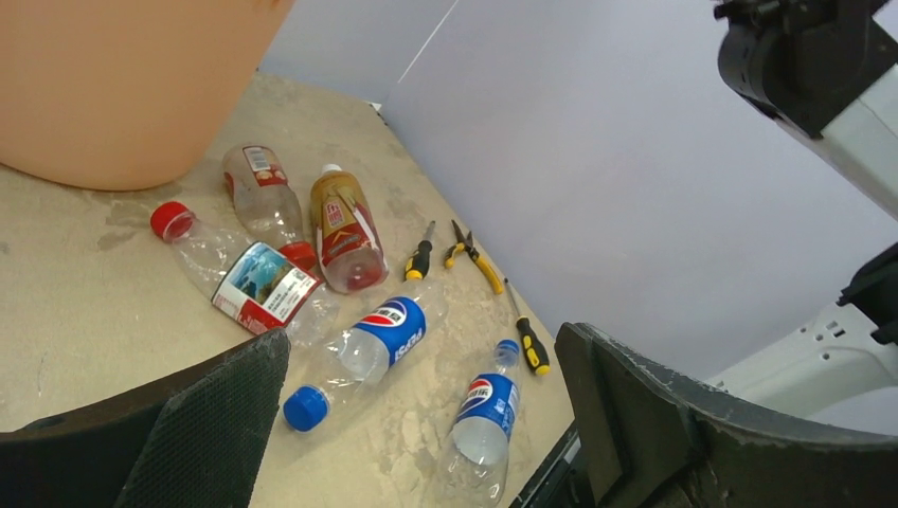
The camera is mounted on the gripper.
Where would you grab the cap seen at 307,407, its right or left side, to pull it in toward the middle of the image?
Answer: Right
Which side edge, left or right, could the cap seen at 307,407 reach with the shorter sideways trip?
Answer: Left
